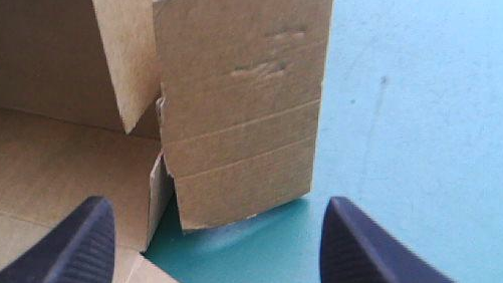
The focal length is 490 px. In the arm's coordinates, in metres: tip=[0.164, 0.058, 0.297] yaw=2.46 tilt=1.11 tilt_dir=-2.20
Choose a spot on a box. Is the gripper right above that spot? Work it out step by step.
Box: pixel (43, 142)
Spot straight below the gripper: below the picture
Error right in the picture: about -0.162 m
Error up in the picture: about 0.198 m
Picture right, in the arm's axes = (cos(yaw), sin(yaw)) = (cos(2.46), sin(2.46)) = (-0.777, 0.630)
Picture up, in the arm's axes = (-sin(yaw), cos(yaw)) = (-0.630, -0.777)
Move = error right * picture right + error up * picture up = -0.162 * (-0.777, 0.630) + 0.198 * (-0.630, -0.777) = (0.001, -0.256) m
Target = tip + move = (0.164, 0.058) + (0.001, -0.256) = (0.165, -0.198) m
Length of the move = sqrt(0.001^2 + (-0.256)^2) = 0.256 m
Lined up (within 0.02 m)? 0.256 >= 0.02, so no
